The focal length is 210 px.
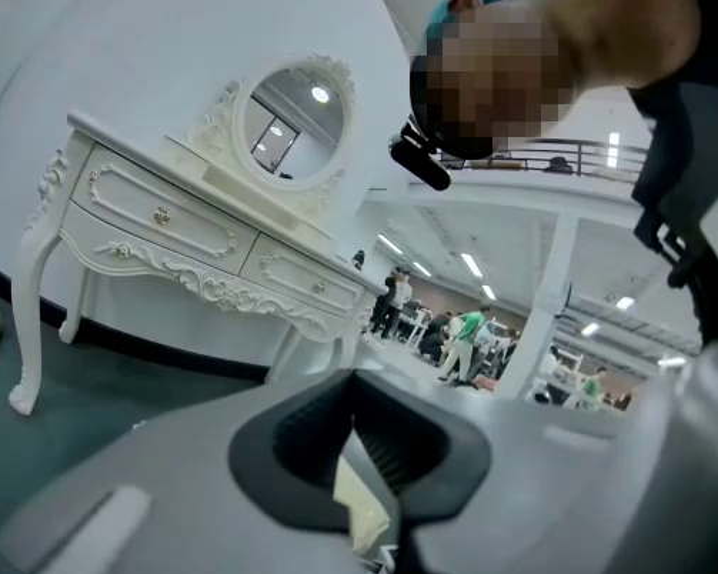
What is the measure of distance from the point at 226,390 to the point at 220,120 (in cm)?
110.4

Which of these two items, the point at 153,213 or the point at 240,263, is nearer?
the point at 153,213

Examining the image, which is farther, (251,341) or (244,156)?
(251,341)

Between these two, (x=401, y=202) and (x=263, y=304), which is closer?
(x=263, y=304)

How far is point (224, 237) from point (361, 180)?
32.28 inches

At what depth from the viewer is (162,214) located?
30.0 cm

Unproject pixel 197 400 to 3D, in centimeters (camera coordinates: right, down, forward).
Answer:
(-62.6, 46.8, 68.2)

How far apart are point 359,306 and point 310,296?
0.660 ft

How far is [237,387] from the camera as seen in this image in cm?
89.1

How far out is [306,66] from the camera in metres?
0.639

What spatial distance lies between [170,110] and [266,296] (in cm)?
72.3

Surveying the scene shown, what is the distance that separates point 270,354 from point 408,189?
10.856ft

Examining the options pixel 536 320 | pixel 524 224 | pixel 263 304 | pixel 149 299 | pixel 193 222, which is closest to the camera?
pixel 193 222

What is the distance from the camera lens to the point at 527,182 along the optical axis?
204.4 centimetres

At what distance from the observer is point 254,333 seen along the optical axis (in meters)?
0.949

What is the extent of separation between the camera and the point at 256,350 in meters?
0.980

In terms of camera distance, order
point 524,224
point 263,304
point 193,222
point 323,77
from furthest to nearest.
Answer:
point 524,224, point 323,77, point 263,304, point 193,222

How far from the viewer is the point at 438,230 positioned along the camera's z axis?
4174 mm

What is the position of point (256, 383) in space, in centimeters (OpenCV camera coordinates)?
(-51.5, 50.3, 99.5)

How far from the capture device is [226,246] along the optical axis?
42.4cm

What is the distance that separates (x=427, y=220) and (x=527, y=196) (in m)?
1.969

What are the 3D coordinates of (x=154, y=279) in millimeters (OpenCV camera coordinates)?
(-746, -11, 600)

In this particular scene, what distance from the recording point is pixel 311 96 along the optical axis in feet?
2.452
